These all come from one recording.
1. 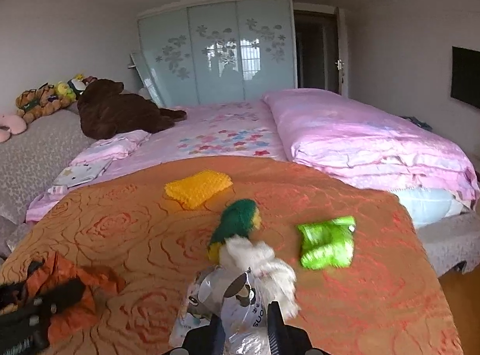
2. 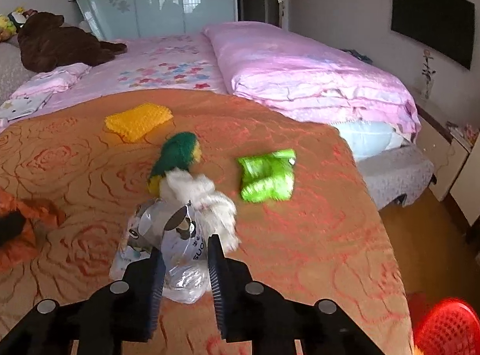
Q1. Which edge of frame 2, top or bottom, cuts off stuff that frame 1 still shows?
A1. top

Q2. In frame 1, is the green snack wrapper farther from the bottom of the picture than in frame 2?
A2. no

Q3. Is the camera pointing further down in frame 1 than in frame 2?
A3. no

